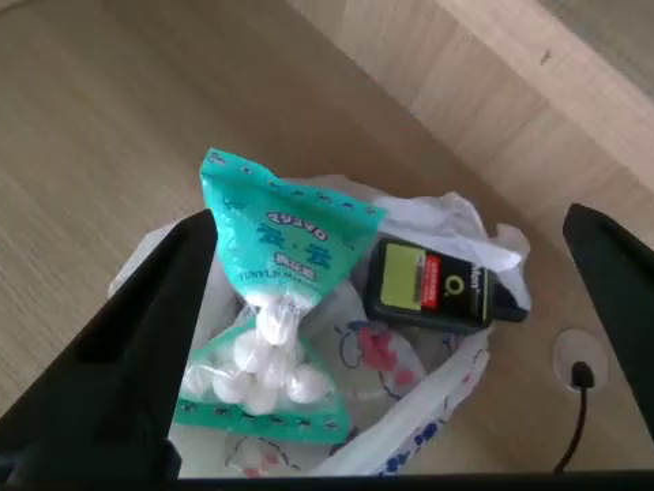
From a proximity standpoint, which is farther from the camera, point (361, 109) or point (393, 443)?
point (361, 109)

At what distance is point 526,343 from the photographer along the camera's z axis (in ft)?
1.33

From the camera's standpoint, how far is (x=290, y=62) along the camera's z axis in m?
0.46

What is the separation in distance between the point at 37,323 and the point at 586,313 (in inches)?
18.93

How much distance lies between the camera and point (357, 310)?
37.2 centimetres

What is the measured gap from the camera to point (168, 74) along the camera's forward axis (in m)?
0.42

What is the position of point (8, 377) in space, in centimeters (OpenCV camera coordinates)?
(-21.5, 8.9, 31.1)

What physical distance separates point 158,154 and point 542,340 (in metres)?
0.39

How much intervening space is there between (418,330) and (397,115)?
220 mm

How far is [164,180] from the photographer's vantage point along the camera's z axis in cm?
38.0

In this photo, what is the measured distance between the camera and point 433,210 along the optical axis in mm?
350

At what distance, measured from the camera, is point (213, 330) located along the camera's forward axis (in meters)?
0.34

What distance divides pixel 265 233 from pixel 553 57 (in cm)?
20.0

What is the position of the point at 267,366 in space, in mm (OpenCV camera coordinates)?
(-38, 78, 289)

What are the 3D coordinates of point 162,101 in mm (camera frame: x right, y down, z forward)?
(-147, -130, 407)

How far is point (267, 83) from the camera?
0.45 m

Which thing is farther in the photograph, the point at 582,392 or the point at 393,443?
the point at 582,392

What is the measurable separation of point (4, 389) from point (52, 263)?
0.09m

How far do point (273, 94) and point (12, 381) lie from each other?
31.7cm

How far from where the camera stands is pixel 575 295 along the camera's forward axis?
1.437 feet

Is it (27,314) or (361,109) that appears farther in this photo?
(361,109)
